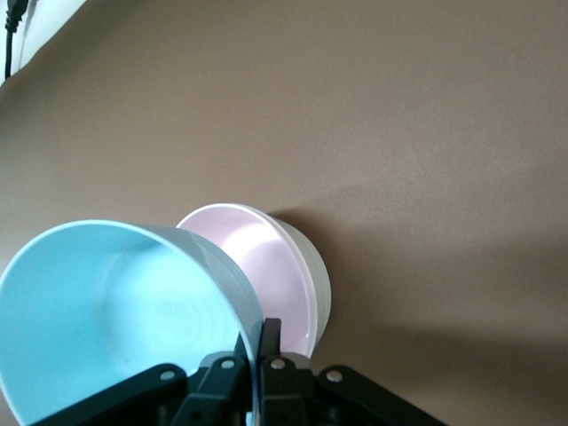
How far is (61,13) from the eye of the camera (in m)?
0.424

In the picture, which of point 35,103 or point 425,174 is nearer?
point 425,174

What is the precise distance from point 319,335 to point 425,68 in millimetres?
165

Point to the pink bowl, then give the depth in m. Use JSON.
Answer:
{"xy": [257, 265], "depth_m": 0.248}

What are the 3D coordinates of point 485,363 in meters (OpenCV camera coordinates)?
(0.106, 0.079, 0.181)

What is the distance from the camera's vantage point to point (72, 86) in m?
0.409

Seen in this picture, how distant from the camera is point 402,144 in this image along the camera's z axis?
8.08 inches

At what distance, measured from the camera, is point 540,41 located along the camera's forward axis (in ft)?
0.557

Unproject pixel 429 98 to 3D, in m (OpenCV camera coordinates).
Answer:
(0.083, -0.067, 0.197)

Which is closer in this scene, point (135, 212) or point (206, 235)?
point (206, 235)

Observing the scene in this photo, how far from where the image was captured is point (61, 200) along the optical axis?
420mm

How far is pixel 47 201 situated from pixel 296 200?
372mm

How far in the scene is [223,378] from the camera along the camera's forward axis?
0.109 metres

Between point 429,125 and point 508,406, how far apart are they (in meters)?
0.155

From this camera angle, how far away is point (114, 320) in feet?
0.558

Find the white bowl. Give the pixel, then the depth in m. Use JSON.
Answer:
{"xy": [317, 282], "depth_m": 0.193}

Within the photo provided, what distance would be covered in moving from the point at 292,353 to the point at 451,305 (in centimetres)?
10.9

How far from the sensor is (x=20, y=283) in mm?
136

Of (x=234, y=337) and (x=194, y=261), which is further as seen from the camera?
(x=234, y=337)
